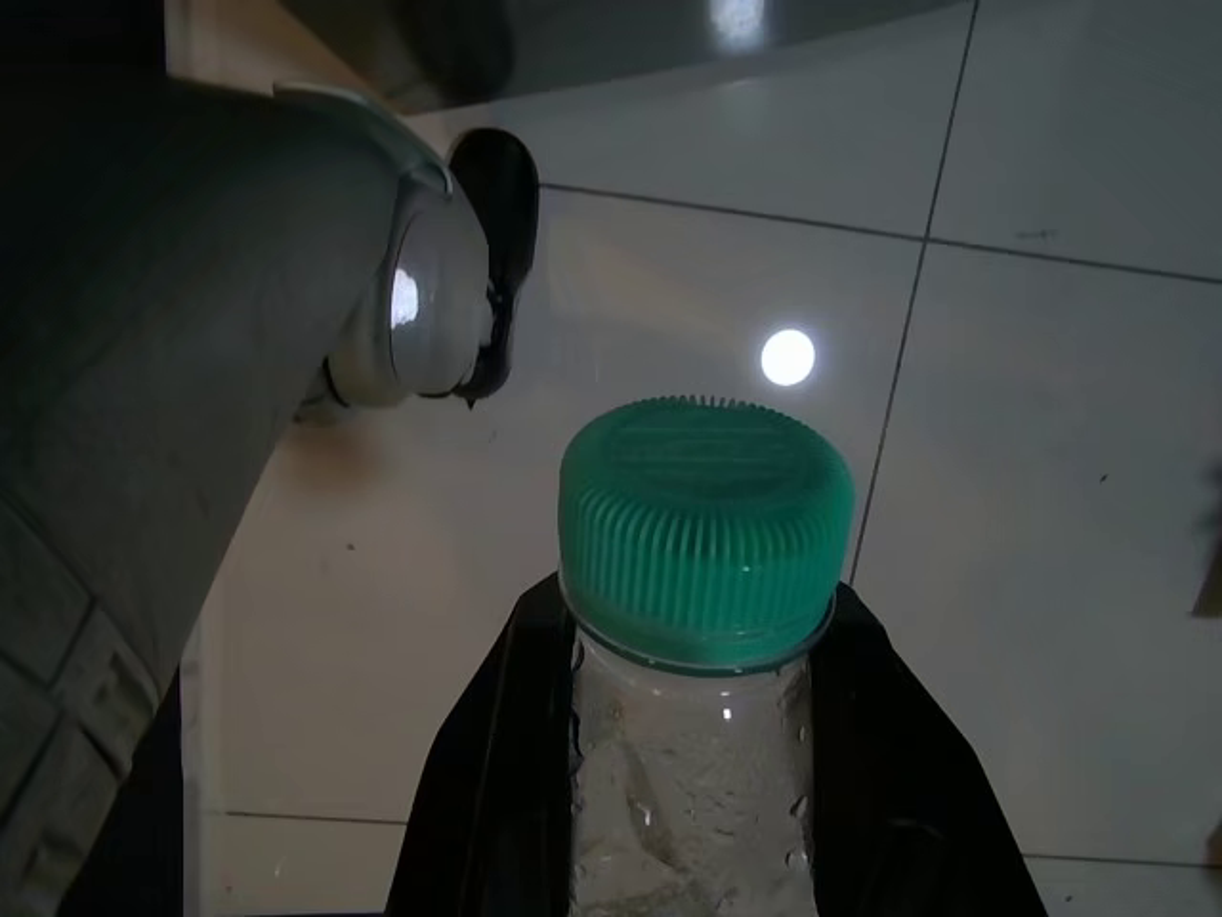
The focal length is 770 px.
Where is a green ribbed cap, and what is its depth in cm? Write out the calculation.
Position in the image: (707, 511)
Endpoints: (560, 533), (848, 533)
Size in pixels = 848 − 560 = 288 px
Physical size ≈ 2.9 cm
Distance = focal length × physical size ÷ size in pixels = 770 × 2.9 ÷ 288 = 7.8 cm
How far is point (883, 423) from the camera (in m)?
0.630
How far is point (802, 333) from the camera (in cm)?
60.7
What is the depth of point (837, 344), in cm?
60.6
